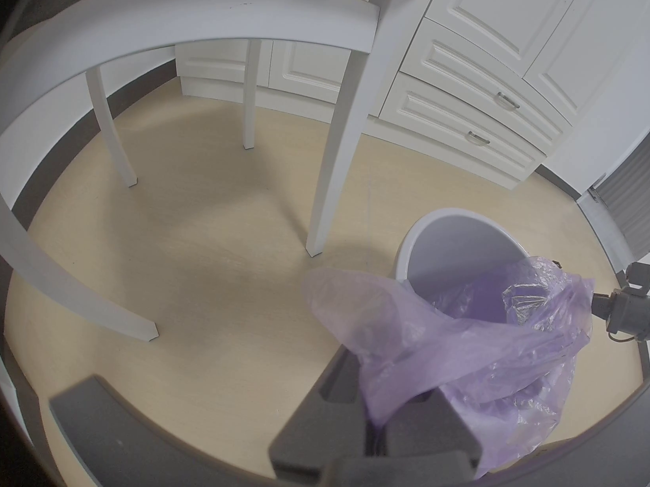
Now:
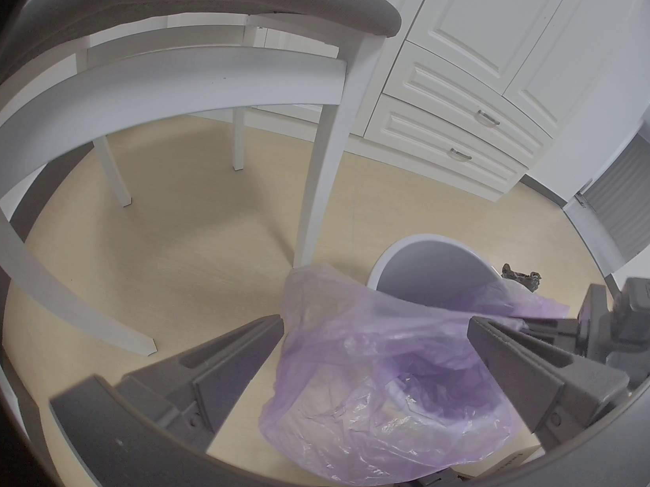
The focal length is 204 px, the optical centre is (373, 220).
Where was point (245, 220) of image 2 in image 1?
[255, 199]
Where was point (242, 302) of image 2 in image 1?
[250, 284]
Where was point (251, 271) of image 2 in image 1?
[261, 251]
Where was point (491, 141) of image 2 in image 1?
[510, 125]
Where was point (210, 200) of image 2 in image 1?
[220, 179]
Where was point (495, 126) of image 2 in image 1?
[515, 110]
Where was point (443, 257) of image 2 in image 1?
[472, 236]
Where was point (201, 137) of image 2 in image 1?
[211, 117]
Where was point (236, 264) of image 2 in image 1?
[245, 244]
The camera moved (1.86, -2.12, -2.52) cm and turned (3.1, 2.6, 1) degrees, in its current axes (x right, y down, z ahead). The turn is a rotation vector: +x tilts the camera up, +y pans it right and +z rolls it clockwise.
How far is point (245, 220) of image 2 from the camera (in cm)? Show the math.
Match in image 1: (255, 199)
Lens distortion: too large to triangulate
Estimated depth ≈ 43.3 cm
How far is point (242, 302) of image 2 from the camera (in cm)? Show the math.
Match in image 1: (250, 284)
Lens distortion: too large to triangulate
Estimated depth ≈ 32.4 cm
